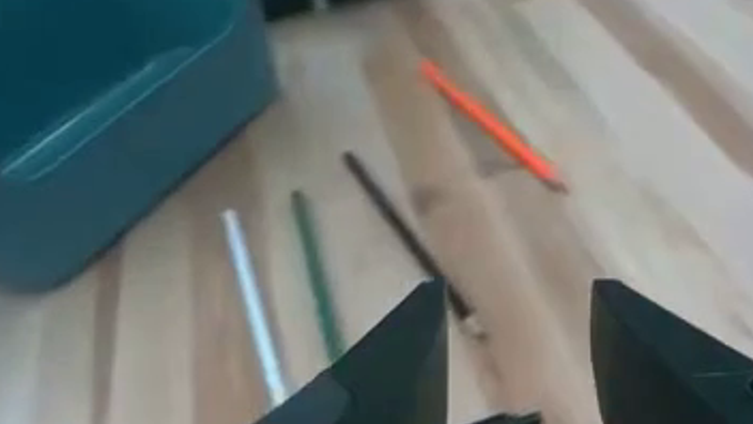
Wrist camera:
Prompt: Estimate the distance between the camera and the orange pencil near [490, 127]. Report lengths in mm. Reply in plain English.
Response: From the viewpoint of this photo, the orange pencil near [490, 127] is 443 mm away.

